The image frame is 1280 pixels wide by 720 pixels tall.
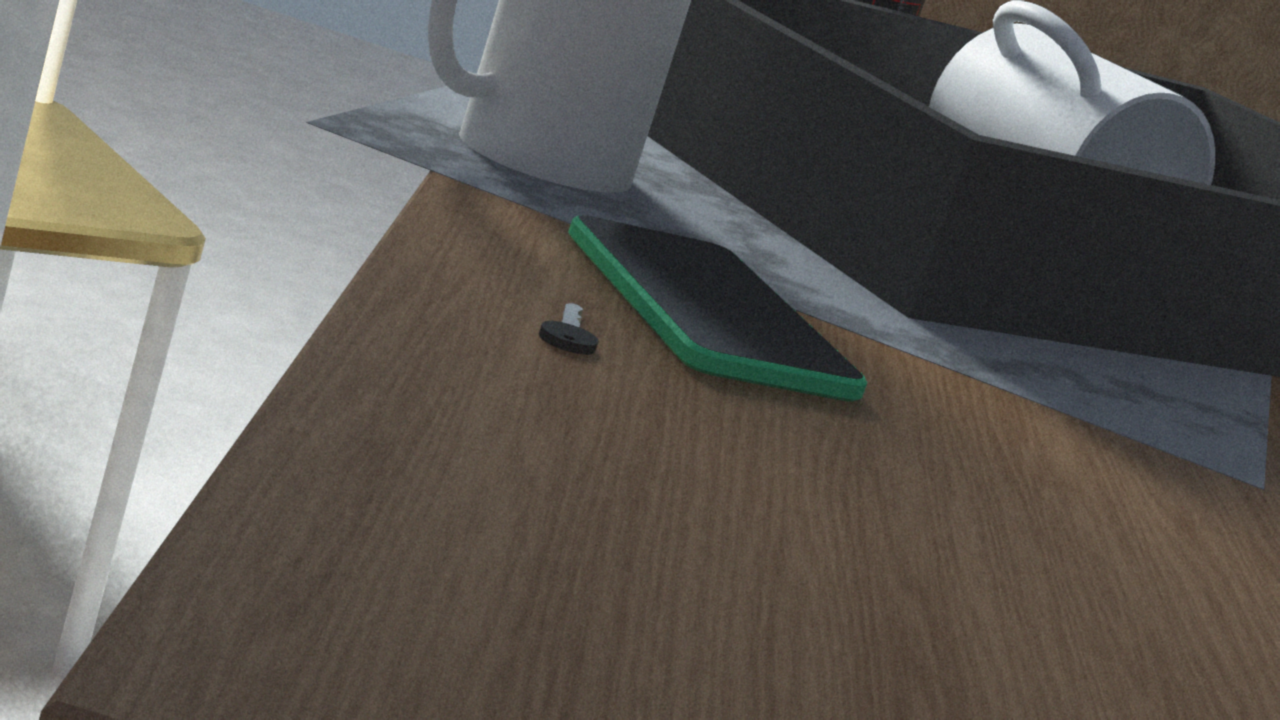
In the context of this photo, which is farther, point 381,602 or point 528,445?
point 528,445

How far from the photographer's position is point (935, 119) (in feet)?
3.002

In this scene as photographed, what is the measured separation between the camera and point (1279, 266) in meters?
1.000

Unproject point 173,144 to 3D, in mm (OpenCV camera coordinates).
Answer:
(-842, -389, 4191)

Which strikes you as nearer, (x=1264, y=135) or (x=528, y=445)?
(x=528, y=445)

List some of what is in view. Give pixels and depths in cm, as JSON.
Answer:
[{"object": "phone", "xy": [715, 310], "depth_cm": 80.2}]

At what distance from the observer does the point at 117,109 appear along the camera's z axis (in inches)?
169.28

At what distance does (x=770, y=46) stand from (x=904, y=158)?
0.116 m

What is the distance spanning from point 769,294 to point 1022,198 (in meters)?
0.132

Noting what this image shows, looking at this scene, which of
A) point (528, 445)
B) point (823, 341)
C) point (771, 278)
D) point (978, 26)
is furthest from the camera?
point (978, 26)

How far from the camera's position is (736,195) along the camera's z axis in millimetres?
1026

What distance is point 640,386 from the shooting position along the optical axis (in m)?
0.723

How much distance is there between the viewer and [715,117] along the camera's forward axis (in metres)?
1.048

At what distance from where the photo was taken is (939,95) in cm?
116.8

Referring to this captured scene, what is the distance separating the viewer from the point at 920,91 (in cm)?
123.8

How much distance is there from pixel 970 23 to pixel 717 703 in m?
1.126

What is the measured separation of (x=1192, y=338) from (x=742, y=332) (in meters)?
0.289

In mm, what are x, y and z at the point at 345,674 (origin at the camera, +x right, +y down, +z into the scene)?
(-60, 64, 475)
